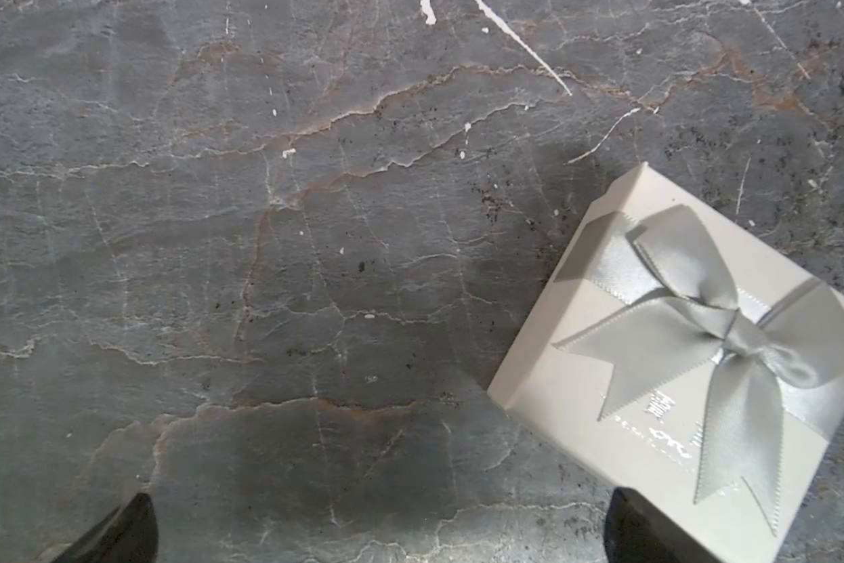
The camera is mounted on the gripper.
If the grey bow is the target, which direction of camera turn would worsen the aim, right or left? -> Left
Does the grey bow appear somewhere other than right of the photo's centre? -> No
